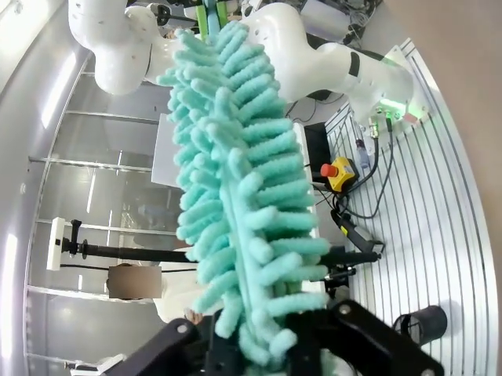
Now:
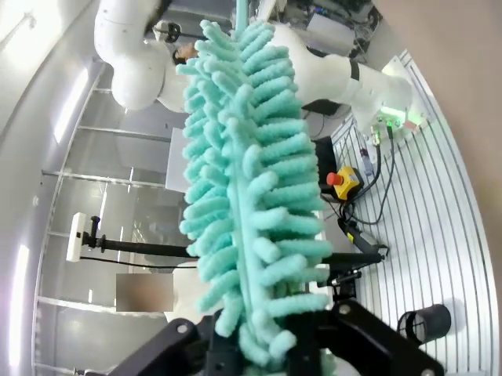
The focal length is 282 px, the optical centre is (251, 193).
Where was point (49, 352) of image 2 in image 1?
[40, 342]
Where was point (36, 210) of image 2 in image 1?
[23, 199]
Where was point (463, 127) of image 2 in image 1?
[471, 127]
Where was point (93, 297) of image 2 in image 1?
[83, 284]
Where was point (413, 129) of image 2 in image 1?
[413, 123]
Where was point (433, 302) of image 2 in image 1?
[429, 303]
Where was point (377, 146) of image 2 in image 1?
[375, 138]
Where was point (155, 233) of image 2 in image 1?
[144, 215]
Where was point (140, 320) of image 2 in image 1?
[130, 306]
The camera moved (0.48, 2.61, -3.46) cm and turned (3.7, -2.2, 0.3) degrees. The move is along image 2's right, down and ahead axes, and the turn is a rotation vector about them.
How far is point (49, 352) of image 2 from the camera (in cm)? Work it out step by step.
Match in image 1: (40, 342)
Lens distortion: too large to triangulate
Estimated depth: about 174.4 cm
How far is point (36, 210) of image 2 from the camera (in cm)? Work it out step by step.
Match in image 1: (23, 199)
Lens distortion: too large to triangulate
Estimated depth: about 210.3 cm
